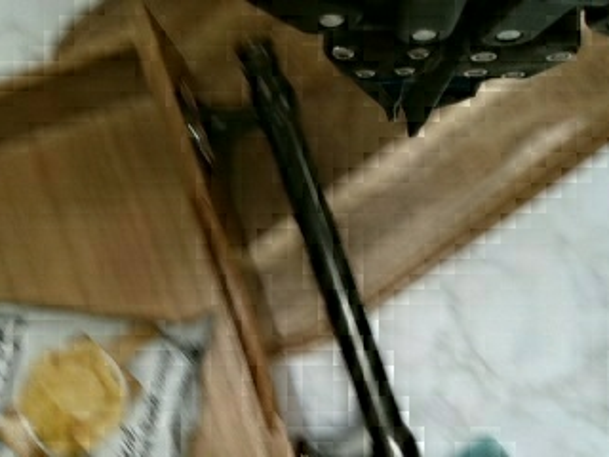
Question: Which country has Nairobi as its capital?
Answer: Nairobi is the capital of Kenya.

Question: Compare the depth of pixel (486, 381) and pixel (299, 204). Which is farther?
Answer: pixel (486, 381)

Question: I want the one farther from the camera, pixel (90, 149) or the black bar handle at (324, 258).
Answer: pixel (90, 149)

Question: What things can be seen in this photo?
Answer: A black gripper, a long black bar, brown wooden panels, a pale marbled surface, a printed package with yellow on it, and a bit of something teal.

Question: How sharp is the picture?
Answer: Quite blurry, apart from the gripper

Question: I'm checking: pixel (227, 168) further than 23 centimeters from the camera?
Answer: yes

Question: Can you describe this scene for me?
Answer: A dark gripper with metal screws reaches in from the top of the view, near a long, shiny black bar on wooden furniture. A pale marbled surface shows on the right, and at the lower left there is a printed package with a yellow food picture on it.

